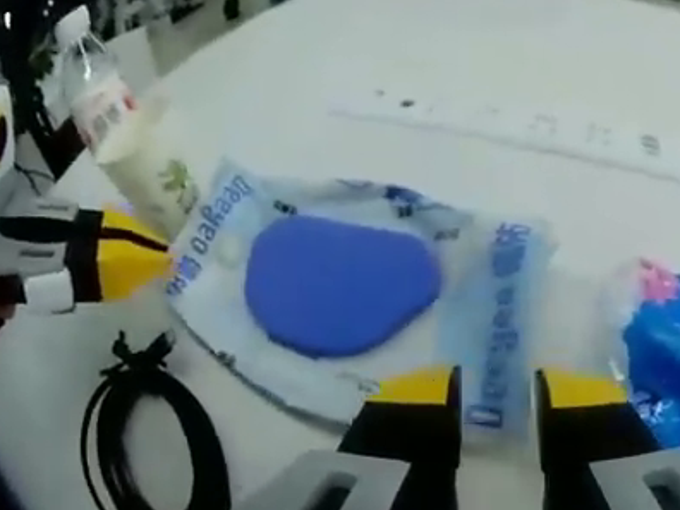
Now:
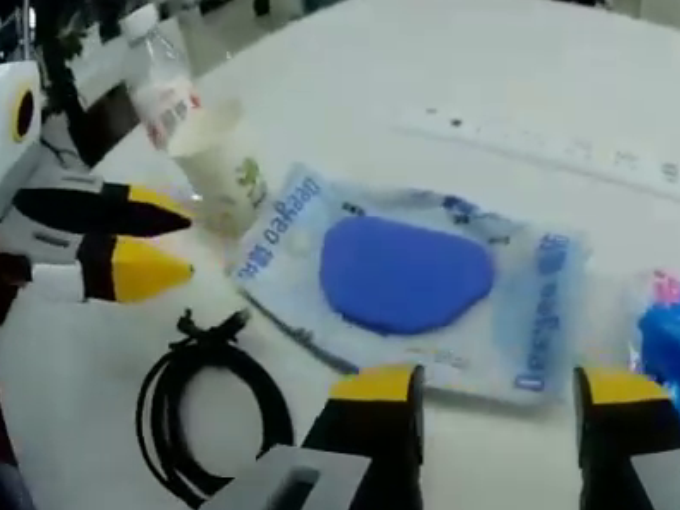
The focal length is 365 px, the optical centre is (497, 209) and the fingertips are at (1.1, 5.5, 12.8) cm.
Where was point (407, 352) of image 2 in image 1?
[339, 376]
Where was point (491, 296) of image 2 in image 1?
[437, 304]
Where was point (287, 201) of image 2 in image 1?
[214, 204]
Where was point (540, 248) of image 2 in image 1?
[495, 242]
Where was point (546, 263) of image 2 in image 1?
[503, 261]
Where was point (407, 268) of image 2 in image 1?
[339, 275]
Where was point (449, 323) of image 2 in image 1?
[387, 341]
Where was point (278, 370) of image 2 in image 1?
[207, 399]
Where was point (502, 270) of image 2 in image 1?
[450, 272]
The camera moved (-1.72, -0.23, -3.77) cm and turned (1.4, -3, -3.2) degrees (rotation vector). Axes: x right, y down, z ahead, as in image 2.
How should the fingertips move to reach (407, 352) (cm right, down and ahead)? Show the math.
In image 1: (339, 376)
Lens distortion: too large to triangulate
Depth ≈ 16.3 cm
Right of the camera ≈ -4.3 cm
Down from the camera ≈ 6.9 cm
Offset = (right, down, depth) - fingertips = (-4.3, 6.9, 16.3) - (1.1, 5.5, 12.8) = (-5.4, 1.4, 3.5) cm
Between the fingers? no
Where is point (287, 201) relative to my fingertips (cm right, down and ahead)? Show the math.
In image 1: (214, 204)
Lens distortion: too large to triangulate
Depth ≈ 21.7 cm
Right of the camera ≈ -14.1 cm
Down from the camera ≈ -0.5 cm
Offset = (right, down, depth) - fingertips = (-14.1, -0.5, 21.7) - (1.1, 5.5, 12.8) = (-15.2, -6.0, 8.9) cm
Between the fingers? no
